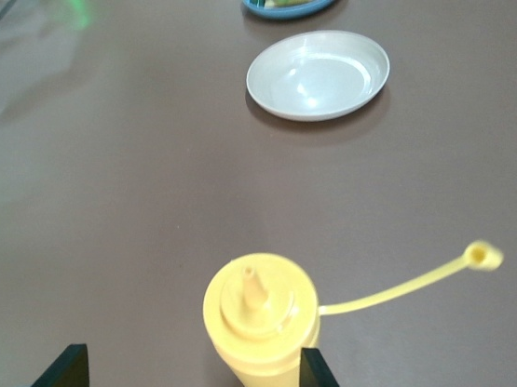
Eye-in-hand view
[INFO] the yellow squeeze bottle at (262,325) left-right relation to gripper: Right
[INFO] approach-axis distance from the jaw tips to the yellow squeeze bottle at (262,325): 1.0 cm
